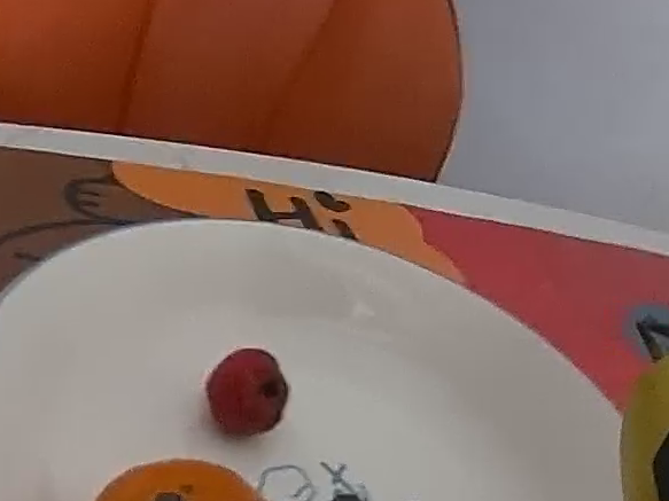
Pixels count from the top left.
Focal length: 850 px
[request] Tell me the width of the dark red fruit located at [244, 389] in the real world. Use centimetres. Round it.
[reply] About 2 cm
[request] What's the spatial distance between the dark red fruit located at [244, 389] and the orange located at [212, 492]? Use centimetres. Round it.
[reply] About 7 cm
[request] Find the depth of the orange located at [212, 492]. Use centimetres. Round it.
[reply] About 18 cm
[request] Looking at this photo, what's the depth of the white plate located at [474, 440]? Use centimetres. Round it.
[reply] About 27 cm
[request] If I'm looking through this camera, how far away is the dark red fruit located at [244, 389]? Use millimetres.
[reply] About 242 mm
